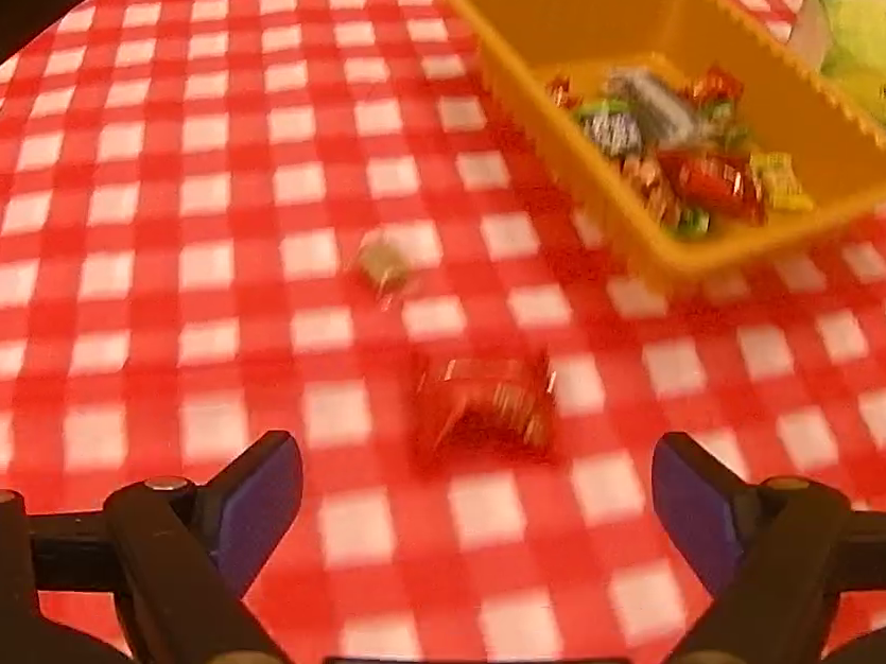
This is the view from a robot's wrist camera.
Along the camera's viewing axis, the red candy near (472, 398) is 33 cm out.
In the real world, the longest dimension of the red candy near (472, 398) is about 6 cm.
The estimated width of the red candy near (472, 398) is 4 cm.
The tray near (660, 20) has a depth from the camera of 59 cm.
